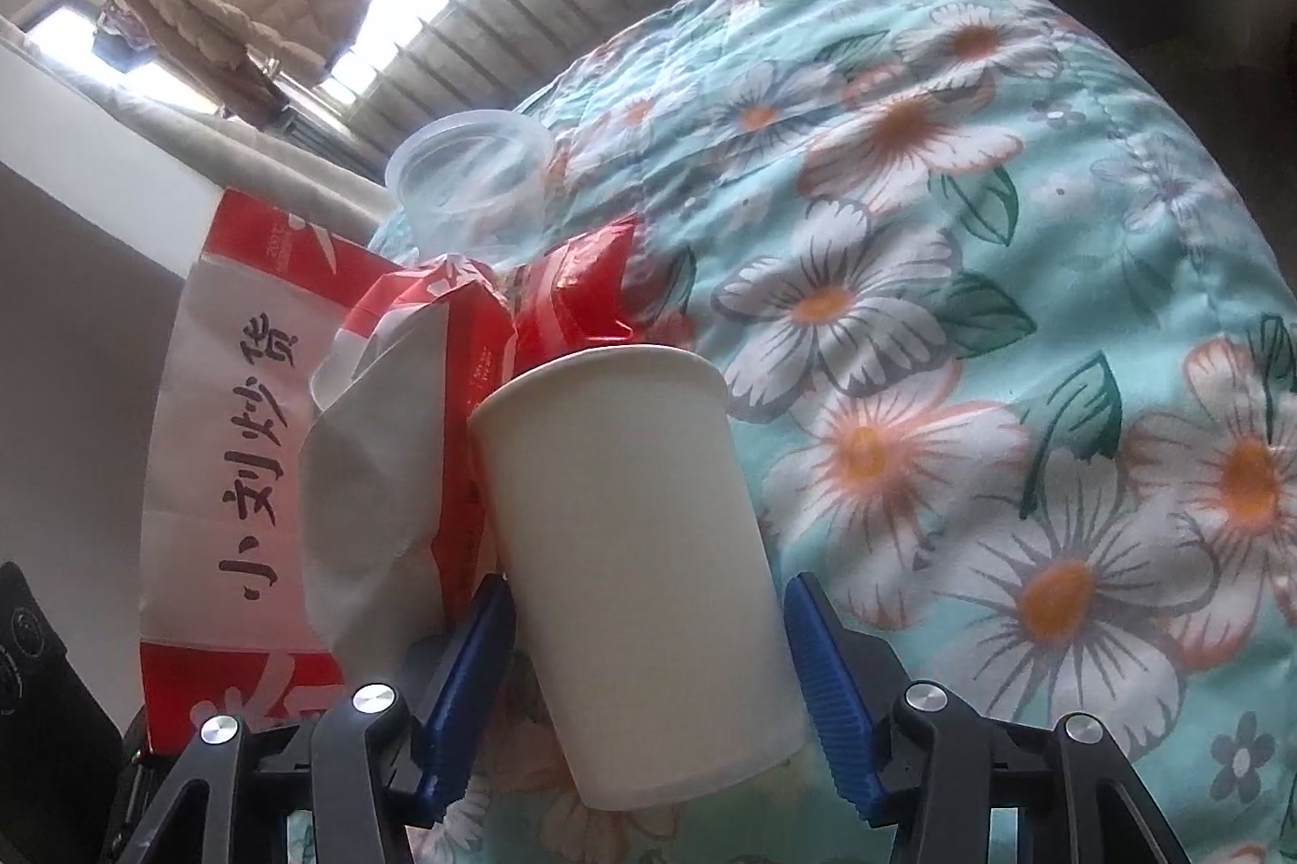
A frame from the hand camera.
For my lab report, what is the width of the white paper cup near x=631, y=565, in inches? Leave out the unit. 1.9
